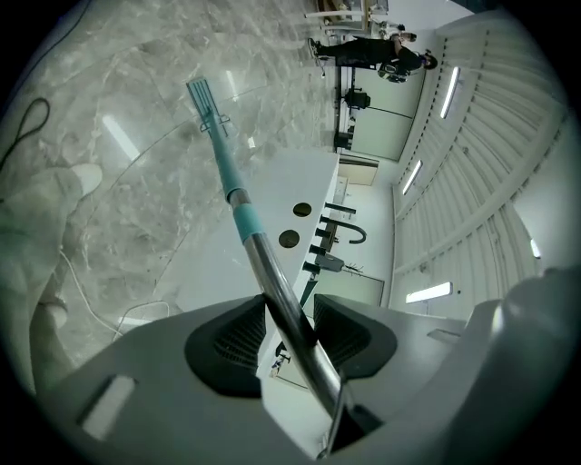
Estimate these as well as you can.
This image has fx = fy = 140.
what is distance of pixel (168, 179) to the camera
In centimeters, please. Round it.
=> 45
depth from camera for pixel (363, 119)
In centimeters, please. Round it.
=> 371
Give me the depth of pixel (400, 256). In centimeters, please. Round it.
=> 355
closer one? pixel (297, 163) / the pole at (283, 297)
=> pole at (283, 297)
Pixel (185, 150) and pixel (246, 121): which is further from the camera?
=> pixel (246, 121)
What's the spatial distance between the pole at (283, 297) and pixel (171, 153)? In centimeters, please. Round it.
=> 69
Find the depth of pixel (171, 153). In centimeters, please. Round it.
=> 42
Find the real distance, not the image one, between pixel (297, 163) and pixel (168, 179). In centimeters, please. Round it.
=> 89
